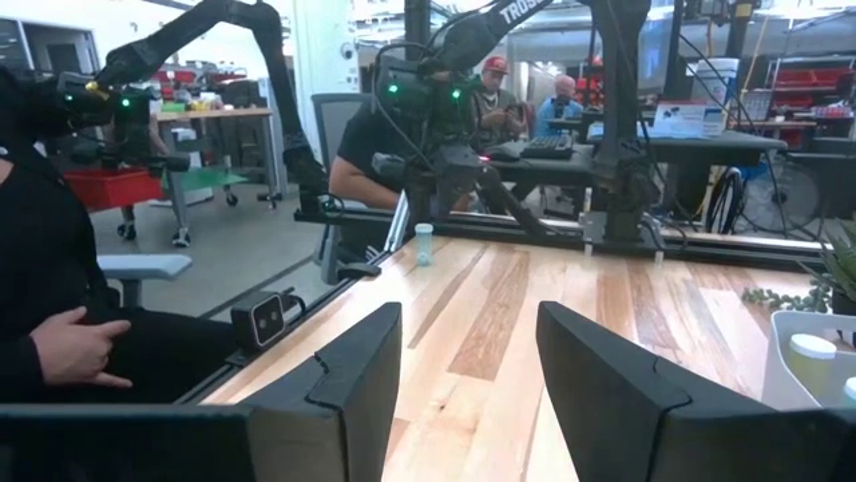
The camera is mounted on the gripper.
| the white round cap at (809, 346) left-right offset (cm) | 27.2 right |
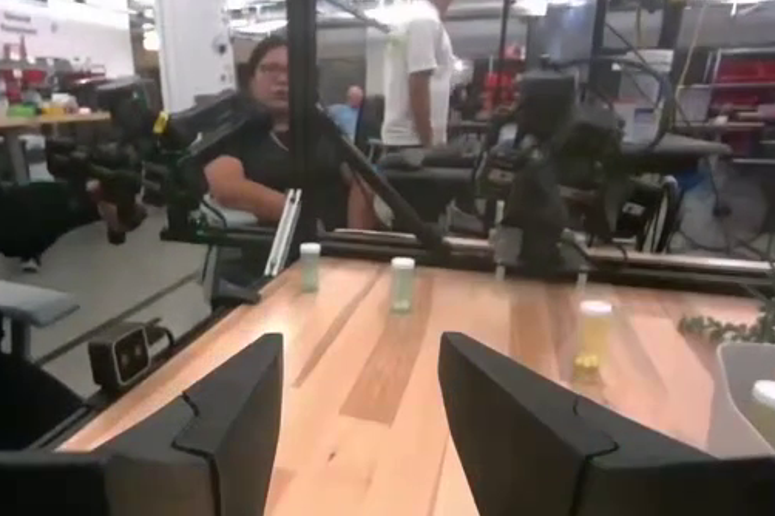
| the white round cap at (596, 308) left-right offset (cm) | 24.5 right |
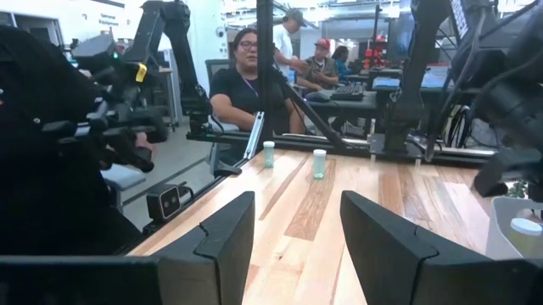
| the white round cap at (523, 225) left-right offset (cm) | 27.8 right |
